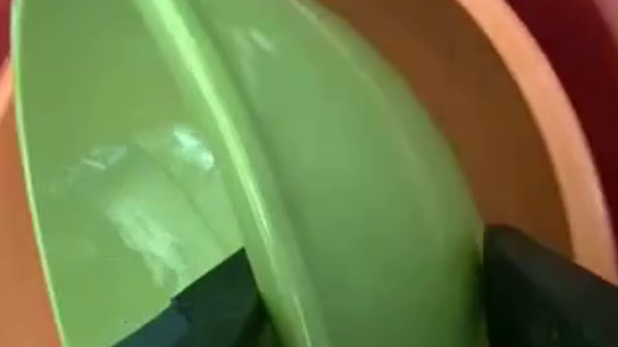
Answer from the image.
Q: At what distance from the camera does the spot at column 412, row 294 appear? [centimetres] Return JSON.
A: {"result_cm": 8.6}
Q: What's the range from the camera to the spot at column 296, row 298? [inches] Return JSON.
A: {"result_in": 2.9}
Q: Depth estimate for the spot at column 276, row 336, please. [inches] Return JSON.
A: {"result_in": 3.1}
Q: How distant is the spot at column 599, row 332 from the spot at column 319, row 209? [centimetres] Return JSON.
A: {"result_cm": 3.4}
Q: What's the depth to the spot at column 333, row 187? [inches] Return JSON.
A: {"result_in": 3.2}
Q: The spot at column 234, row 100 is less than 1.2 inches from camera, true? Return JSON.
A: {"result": false}
